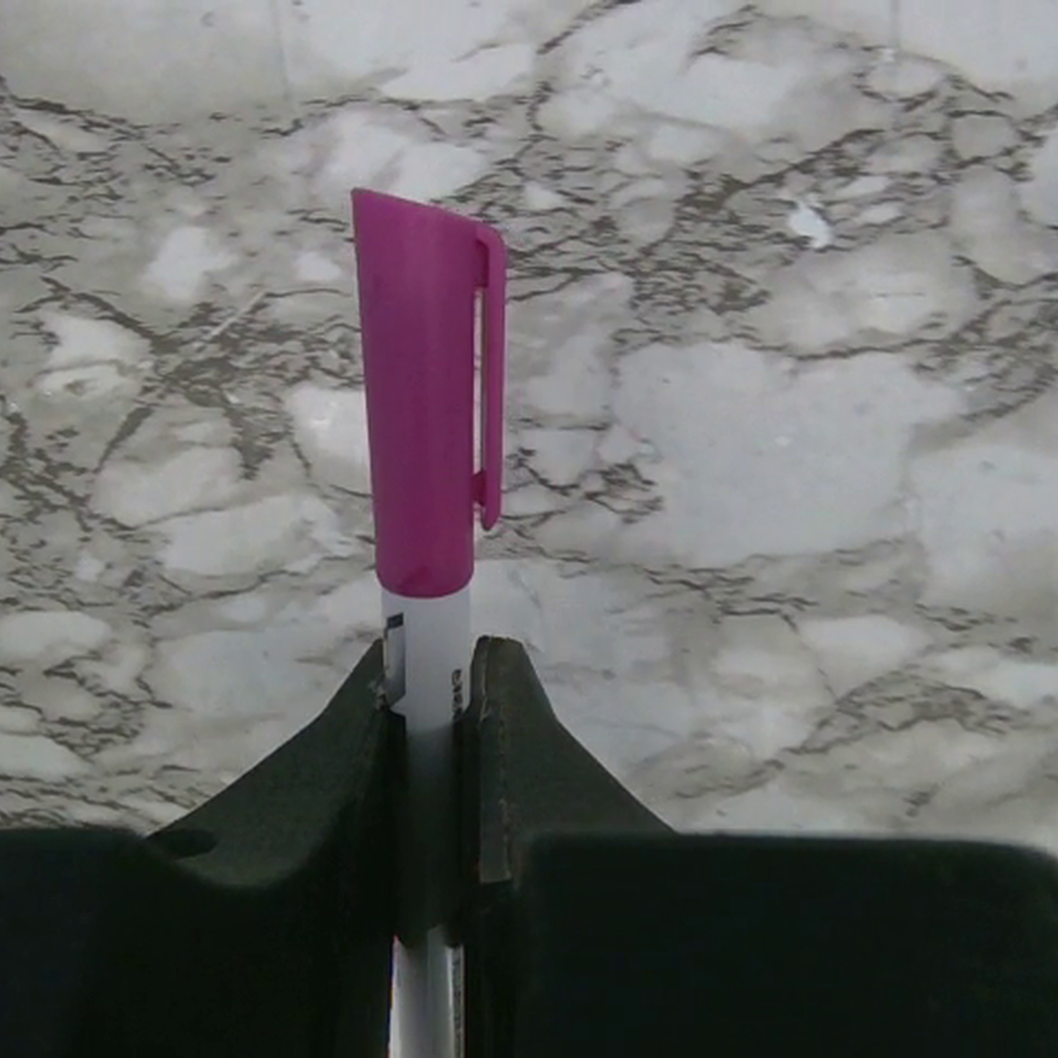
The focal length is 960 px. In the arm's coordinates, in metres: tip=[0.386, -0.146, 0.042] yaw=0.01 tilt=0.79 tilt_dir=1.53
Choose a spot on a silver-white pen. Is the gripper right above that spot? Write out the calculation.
Silver-white pen: pixel (437, 640)
Spot straight below the gripper: (442, 627)
Offset right in the image ~ -0.001 m
Offset up in the image ~ 0.011 m
Image right, in the arm's axes = (cos(yaw), sin(yaw)) = (cos(0.01), sin(0.01)) = (1.000, 0.010)
Image up, in the arm's axes = (-sin(yaw), cos(yaw)) = (-0.010, 1.000)
Move = offset right * image right + offset up * image up = -0.001 * (1.000, 0.010) + 0.011 * (-0.010, 1.000) = (-0.001, 0.011) m
Target = tip + move = (0.386, -0.146) + (-0.001, 0.011) = (0.385, -0.135) m
Distance to move = sqrt((-0.001)**2 + 0.011**2) = 0.011 m
Lined up (within 0.02 m)? 0.011 < 0.02, so yes
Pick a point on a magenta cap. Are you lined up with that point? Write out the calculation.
Magenta cap: pixel (426, 422)
Spot straight below the gripper: (442, 627)
Offset right in the image ~ -0.002 m
Offset up in the image ~ 0.035 m
Image right, in the arm's axes = (cos(yaw), sin(yaw)) = (cos(0.01), sin(0.01)) = (1.000, 0.010)
Image up, in the arm's axes = (-sin(yaw), cos(yaw)) = (-0.010, 1.000)
Move = offset right * image right + offset up * image up = -0.002 * (1.000, 0.010) + 0.035 * (-0.010, 1.000) = (-0.002, 0.035) m
Target = tip + move = (0.386, -0.146) + (-0.002, 0.035) = (0.384, -0.111) m
Distance to move = sqrt((-0.002)**2 + 0.035**2) = 0.035 m
Lined up (within 0.02 m)? 0.035 >= 0.02, so no
